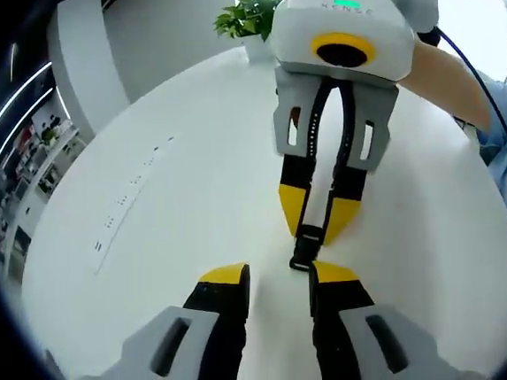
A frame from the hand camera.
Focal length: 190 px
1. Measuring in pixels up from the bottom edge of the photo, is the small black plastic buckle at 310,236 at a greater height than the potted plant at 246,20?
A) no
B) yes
A
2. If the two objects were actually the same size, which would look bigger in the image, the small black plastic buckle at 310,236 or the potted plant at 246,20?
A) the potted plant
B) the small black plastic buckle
B
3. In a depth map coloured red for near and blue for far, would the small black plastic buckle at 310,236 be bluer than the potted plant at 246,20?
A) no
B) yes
A
